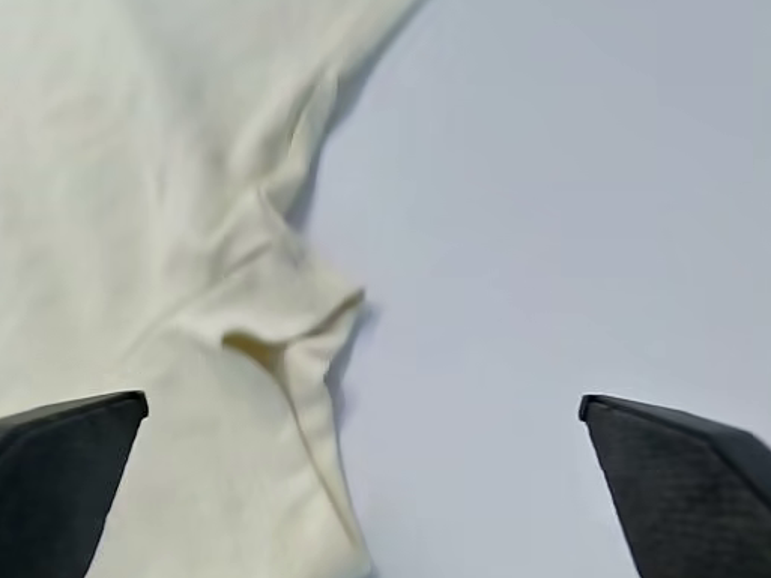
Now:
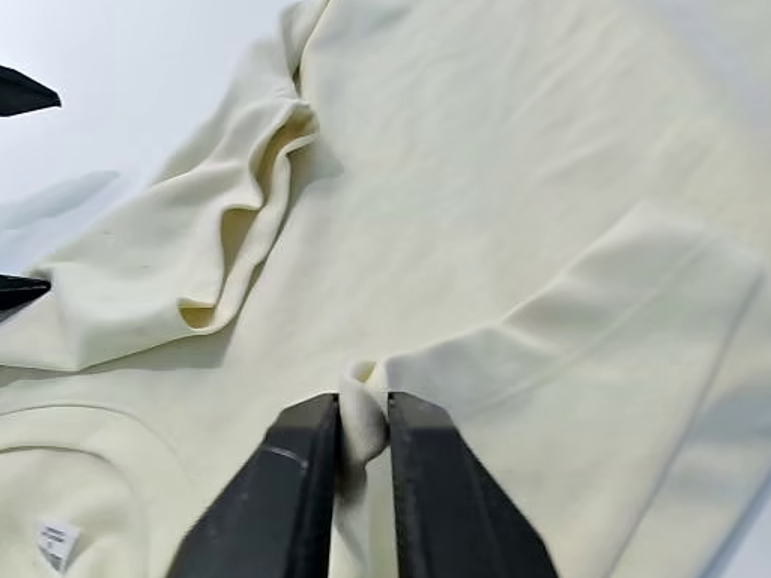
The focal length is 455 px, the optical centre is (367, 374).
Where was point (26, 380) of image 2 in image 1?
out of view
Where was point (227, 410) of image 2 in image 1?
out of view
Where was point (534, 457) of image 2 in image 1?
[10, 304]
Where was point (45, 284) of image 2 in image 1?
out of view
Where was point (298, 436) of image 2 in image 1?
on the gripper
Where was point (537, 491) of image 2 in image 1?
[11, 326]
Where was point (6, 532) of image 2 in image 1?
out of view
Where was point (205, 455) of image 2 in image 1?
out of view
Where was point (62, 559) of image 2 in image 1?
out of view
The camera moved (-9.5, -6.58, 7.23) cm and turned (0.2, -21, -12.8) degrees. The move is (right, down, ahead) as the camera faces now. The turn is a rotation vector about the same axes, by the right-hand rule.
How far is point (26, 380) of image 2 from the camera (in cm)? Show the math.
Same point in image 1: out of view, so can't triangulate
Depth by eye ≈ 19.2 cm
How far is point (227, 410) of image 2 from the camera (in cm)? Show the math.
Same point in image 1: out of view, so can't triangulate
Depth by eye ≈ 16.2 cm
